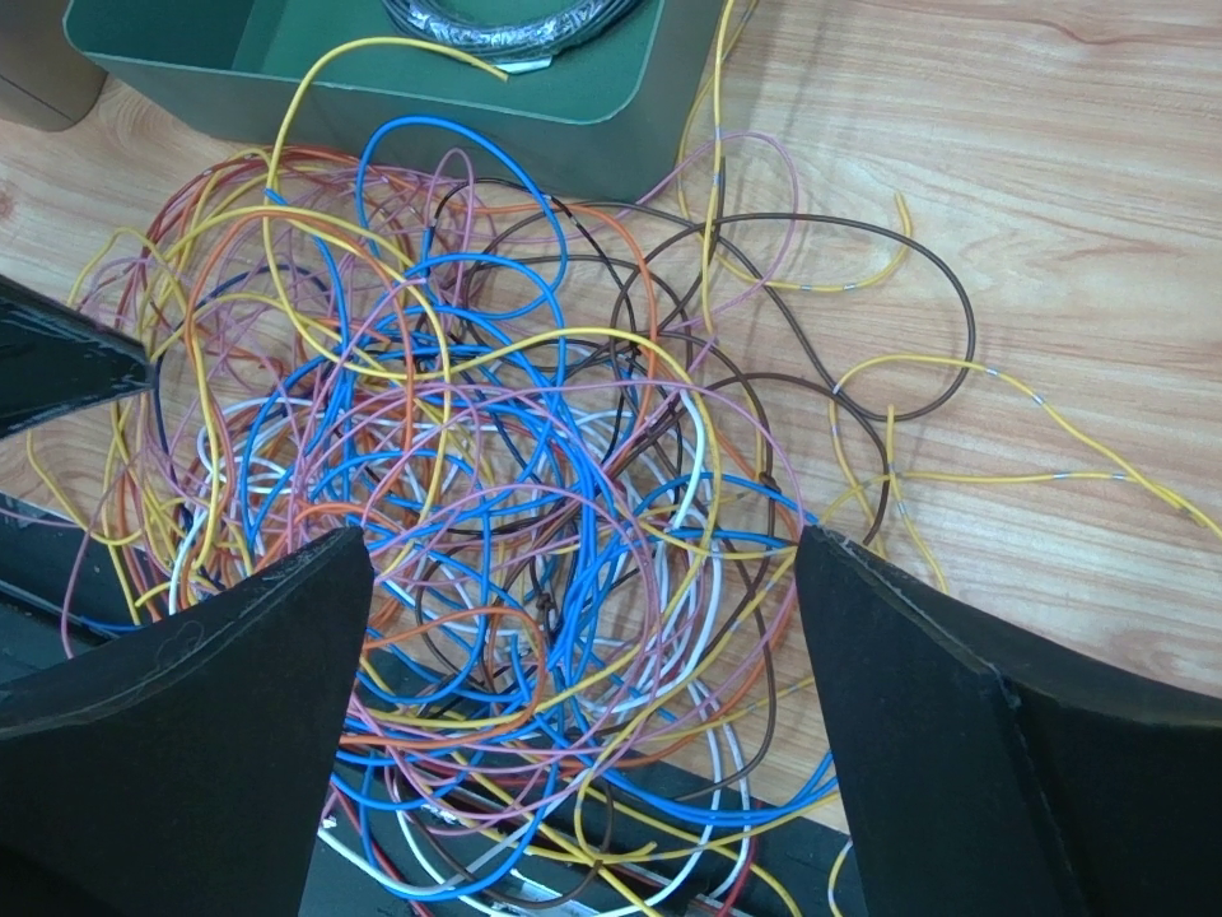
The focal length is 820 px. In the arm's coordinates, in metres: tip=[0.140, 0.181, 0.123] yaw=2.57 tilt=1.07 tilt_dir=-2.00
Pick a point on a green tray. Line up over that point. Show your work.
Green tray: at (596, 135)
Going straight down, the gripper lands at: (673, 570)
Error right in the image ≈ -0.012 m
Error up in the image ≈ 0.120 m
Image right, in the arm's axes = (cos(yaw), sin(yaw)) = (cos(2.57), sin(2.57)) = (-0.841, 0.541)
Image up, in the arm's axes = (-sin(yaw), cos(yaw)) = (-0.541, -0.841)
Move = error right · image right + error up · image up = -0.012 · (-0.841, 0.541) + 0.120 · (-0.541, -0.841) = (-0.055, -0.107) m
Goal = tip + move = (0.140, 0.181) + (-0.055, -0.107) = (0.085, 0.074) m
Length of the move = √((-0.055)² + (-0.107)²) = 0.120 m
Lined up to begin with (within 0.02 m)? 0.120 ≥ 0.02, so no
